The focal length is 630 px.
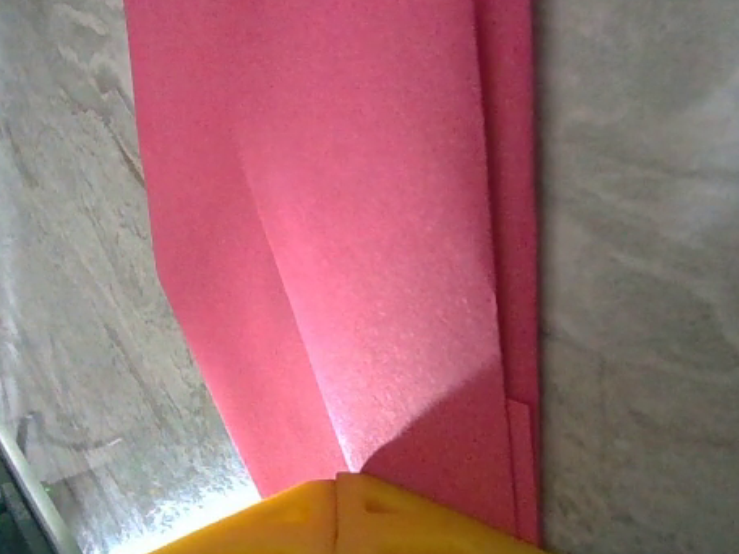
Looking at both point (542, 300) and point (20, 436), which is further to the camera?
point (20, 436)

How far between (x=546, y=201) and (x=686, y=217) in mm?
13

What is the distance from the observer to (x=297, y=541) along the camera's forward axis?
0.236 feet

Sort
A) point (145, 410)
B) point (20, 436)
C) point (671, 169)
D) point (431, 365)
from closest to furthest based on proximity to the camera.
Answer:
point (671, 169), point (431, 365), point (145, 410), point (20, 436)

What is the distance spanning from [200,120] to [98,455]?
6.03 inches

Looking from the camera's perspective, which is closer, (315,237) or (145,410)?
(315,237)

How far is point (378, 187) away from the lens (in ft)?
0.243

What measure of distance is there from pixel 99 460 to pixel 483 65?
0.200 metres

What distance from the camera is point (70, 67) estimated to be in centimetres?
15.1

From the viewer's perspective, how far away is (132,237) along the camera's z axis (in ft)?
0.475

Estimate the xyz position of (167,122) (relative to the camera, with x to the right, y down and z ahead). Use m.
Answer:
(-0.037, -0.029, 0.114)

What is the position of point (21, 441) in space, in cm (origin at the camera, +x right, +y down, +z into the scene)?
(-18.7, 8.9, 32.8)

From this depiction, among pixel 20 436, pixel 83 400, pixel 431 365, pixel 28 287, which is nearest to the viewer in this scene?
pixel 431 365

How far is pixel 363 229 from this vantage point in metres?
0.078

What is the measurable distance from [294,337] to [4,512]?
37.0 cm

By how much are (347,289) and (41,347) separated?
20.8 centimetres

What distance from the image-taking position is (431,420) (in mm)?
77

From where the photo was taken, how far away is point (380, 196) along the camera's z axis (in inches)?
2.93

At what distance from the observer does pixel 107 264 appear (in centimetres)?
16.2

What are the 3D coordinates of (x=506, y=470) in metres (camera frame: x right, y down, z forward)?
(0.015, 0.021, 0.071)

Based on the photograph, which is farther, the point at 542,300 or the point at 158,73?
the point at 158,73

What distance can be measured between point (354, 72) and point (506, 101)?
0.066 feet

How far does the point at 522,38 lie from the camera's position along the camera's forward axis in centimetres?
5.8
